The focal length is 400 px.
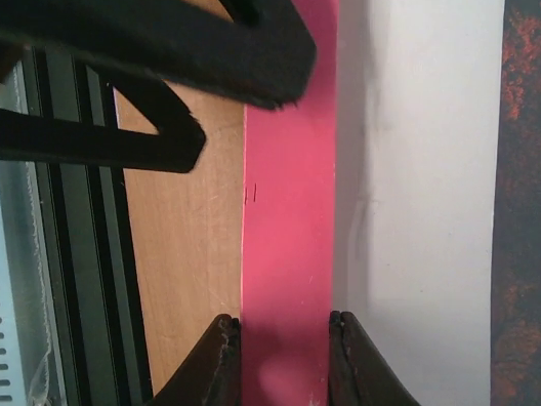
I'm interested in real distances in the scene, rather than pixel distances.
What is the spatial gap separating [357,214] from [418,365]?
0.090 m

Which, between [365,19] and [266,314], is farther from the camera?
[365,19]

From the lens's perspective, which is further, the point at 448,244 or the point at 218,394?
the point at 448,244

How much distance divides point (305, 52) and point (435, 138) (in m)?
0.161

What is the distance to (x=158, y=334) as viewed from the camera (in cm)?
26.1

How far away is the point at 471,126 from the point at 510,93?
0.025 metres

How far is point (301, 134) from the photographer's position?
0.088 meters

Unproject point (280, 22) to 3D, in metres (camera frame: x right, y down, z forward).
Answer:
(0.002, -0.033, 0.073)

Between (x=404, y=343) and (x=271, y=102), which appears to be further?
(x=404, y=343)

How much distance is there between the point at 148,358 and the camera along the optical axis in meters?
0.265

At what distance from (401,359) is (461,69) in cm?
16.2

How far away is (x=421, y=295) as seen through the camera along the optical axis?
22.1 cm

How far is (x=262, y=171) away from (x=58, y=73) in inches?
9.48

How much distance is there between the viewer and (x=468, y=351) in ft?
0.708

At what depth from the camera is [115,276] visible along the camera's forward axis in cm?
26.6

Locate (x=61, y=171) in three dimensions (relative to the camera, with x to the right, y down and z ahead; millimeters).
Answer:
(-140, -21, 269)

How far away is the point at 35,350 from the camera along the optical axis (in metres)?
0.280

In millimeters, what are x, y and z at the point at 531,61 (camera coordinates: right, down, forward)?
(136, -74, 204)

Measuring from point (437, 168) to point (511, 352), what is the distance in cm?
10.4

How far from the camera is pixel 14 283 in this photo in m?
0.280

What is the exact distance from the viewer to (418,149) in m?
0.217
